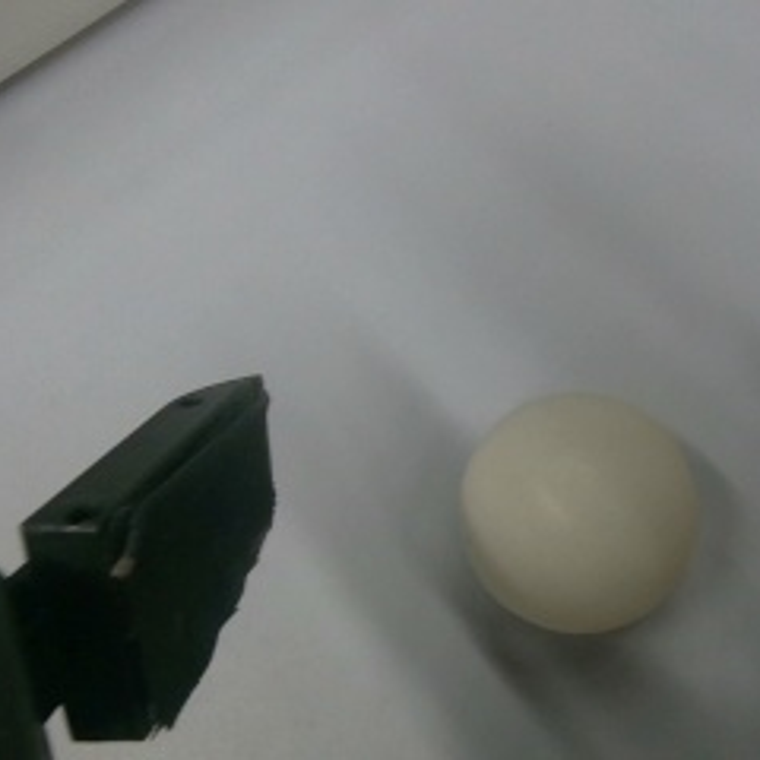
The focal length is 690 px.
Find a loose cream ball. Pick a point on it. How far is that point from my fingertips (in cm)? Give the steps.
Where the fingertips would meet: pixel (537, 419), depth ≈ 11.2 cm
Loose cream ball: pixel (581, 511), depth ≈ 10.0 cm
Ahead = object depth - fingertip depth = 10.0 - 11.2 = -1.2 cm
Right of the fingertips ≈ 0.5 cm
Down from the fingertips ≈ 1.3 cm
Total distance = √(ahead² + right² + down²) = √((-1.2)² + 0.5² + 1.3²) = 1.8 cm
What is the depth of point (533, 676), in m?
0.127
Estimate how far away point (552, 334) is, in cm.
15.3
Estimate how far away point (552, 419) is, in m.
0.109
